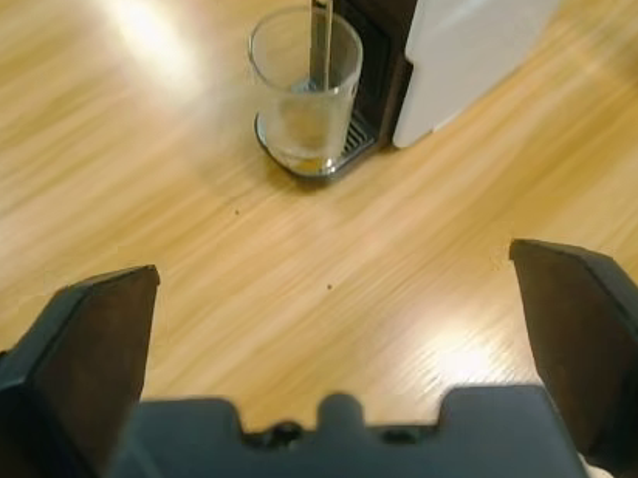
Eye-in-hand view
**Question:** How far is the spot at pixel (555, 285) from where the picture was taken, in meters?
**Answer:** 0.100 meters.

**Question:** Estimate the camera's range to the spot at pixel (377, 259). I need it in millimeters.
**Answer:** 368 millimeters.

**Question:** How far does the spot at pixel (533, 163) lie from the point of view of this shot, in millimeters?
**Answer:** 416 millimeters.

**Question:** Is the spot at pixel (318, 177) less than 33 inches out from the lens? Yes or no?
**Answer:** Yes.

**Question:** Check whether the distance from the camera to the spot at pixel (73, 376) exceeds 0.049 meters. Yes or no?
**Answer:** Yes.

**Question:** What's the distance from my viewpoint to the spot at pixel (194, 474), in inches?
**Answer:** 1.8 inches.

